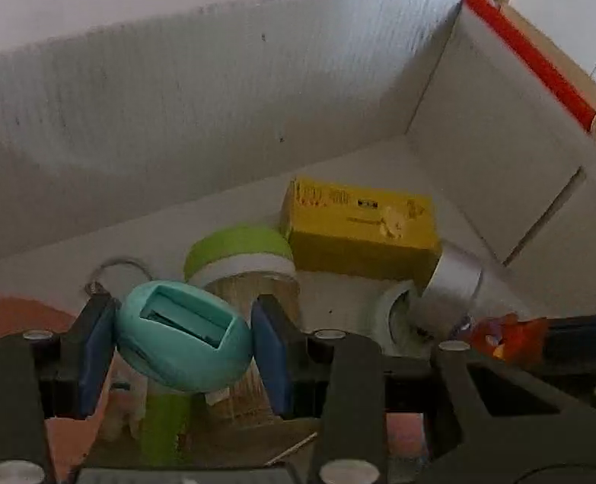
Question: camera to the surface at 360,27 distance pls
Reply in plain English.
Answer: The surface at 360,27 has a depth from the camera of 24.5 cm.

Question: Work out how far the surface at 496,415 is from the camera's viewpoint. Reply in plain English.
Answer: In camera coordinates, the surface at 496,415 has a depth of 8.8 cm.

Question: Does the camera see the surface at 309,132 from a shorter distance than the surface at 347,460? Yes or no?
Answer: no

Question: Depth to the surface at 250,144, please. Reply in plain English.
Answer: In camera coordinates, the surface at 250,144 has a depth of 26.9 cm.

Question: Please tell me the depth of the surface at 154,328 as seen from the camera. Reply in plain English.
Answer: The photo places the surface at 154,328 at a depth of 13.8 cm.

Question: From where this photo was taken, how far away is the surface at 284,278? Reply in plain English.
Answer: The scene depth at the surface at 284,278 is 22.3 cm.

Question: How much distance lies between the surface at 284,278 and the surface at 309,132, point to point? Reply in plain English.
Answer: A straight line from the surface at 284,278 to the surface at 309,132 would be 9.4 cm long.

